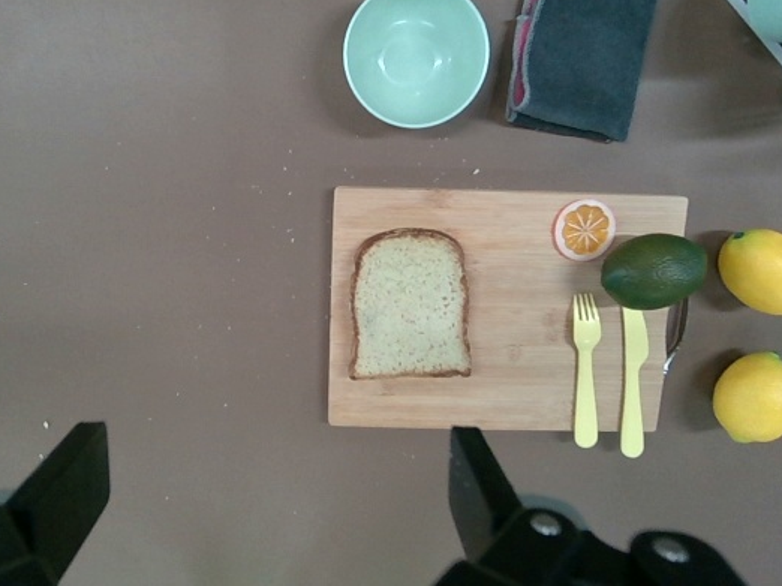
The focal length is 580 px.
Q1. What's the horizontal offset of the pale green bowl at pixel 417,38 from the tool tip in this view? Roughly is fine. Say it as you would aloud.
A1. Ten centimetres right.

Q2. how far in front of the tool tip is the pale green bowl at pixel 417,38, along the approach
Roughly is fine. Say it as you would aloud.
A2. Thirty-seven centimetres.

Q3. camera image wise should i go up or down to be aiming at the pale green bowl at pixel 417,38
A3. Up.

